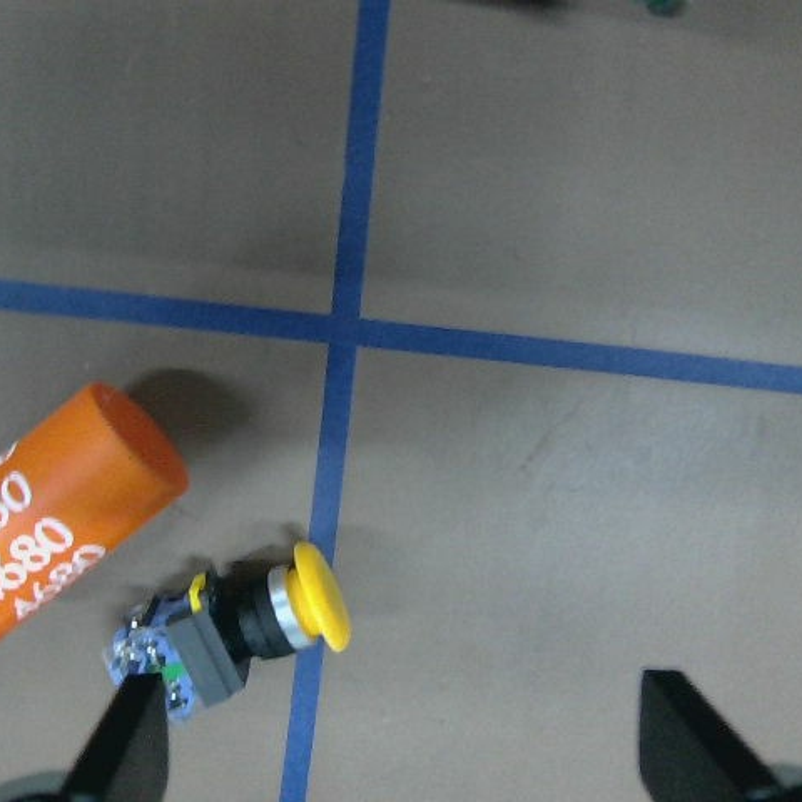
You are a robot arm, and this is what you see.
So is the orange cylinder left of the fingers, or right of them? left
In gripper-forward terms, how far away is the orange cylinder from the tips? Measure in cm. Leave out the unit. 6.5
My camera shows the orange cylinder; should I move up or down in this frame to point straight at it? up
